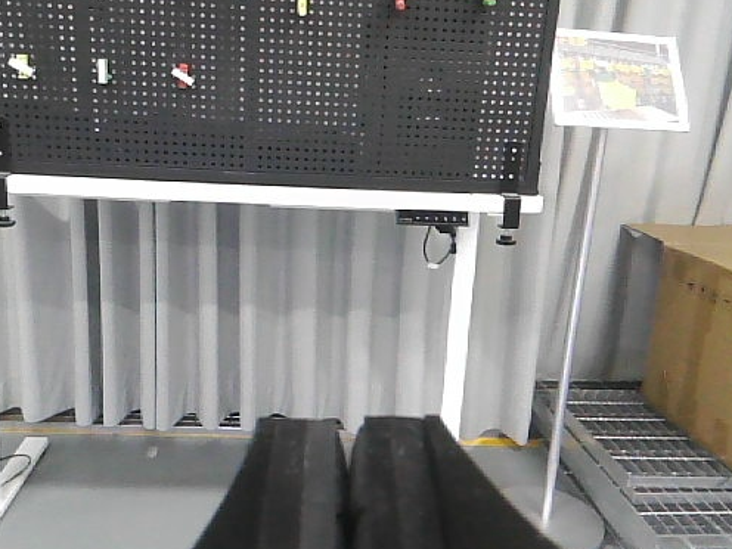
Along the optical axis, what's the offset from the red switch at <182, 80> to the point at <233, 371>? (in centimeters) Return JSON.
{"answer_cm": 90}
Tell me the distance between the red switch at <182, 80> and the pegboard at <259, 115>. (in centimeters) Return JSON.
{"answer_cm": 13}
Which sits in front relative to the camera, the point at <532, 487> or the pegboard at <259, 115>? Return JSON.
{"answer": "pegboard at <259, 115>"}
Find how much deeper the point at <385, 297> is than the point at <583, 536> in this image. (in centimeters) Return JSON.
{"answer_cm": 32}
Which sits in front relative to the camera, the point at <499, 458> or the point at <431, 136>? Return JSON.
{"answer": "point at <431, 136>"}
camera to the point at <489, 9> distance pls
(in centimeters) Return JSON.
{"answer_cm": 122}
